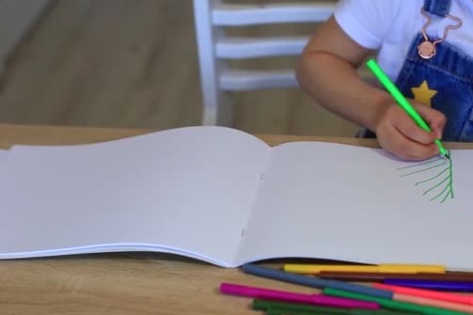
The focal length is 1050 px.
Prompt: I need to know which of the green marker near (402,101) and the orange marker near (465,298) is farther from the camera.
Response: The green marker

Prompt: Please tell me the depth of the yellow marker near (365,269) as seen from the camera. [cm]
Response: 90.0 centimetres

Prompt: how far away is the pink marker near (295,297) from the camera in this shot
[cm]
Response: 87.8 centimetres

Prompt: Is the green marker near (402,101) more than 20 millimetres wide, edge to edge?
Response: No

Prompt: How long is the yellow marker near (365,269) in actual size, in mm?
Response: 139 millimetres

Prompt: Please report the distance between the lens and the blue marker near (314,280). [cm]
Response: 89.3 centimetres

